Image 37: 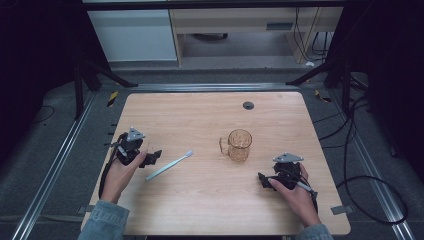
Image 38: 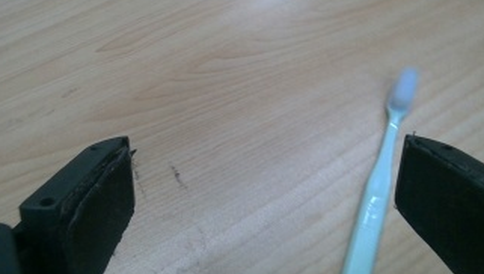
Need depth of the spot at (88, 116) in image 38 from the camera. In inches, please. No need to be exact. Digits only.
8
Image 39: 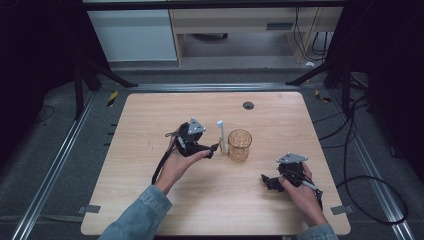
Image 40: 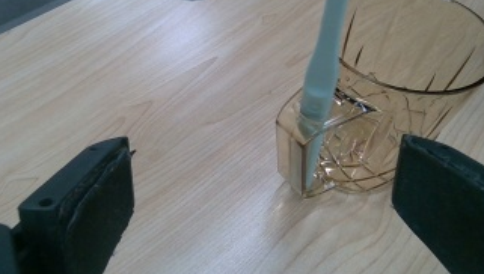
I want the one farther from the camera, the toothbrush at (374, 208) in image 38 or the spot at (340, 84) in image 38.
spot at (340, 84) in image 38
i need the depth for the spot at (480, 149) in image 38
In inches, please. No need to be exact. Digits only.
8
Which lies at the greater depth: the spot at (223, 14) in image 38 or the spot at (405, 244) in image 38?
spot at (223, 14) in image 38
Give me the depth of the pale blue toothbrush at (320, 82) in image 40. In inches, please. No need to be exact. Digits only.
5
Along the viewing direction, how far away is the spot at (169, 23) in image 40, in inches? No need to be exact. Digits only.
13
